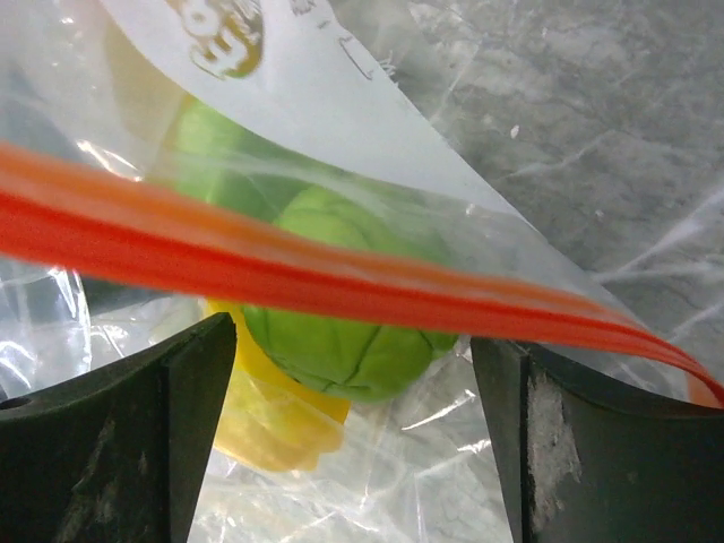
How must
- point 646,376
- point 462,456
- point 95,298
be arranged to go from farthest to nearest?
point 95,298
point 462,456
point 646,376

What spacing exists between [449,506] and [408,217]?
4.56 inches

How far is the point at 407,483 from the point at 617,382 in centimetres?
12.7

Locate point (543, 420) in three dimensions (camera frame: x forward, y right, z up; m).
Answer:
(0.089, 0.035, -0.031)

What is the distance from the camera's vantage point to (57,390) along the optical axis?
0.278 ft

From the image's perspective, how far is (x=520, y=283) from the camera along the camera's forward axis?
14.2 cm

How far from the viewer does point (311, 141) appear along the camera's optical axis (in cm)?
16.3

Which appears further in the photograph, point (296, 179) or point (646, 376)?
point (296, 179)

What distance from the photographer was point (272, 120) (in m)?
0.166

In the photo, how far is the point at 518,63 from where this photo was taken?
0.131 metres

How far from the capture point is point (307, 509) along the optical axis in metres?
0.236

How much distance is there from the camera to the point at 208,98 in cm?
16.9

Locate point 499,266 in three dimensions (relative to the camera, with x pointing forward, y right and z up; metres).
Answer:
(0.145, 0.042, 0.001)

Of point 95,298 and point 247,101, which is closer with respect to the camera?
point 247,101

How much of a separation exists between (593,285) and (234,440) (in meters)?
0.144

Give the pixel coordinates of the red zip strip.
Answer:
(283,272)

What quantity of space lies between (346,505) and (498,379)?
0.443 ft

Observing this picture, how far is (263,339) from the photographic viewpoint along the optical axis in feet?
0.441
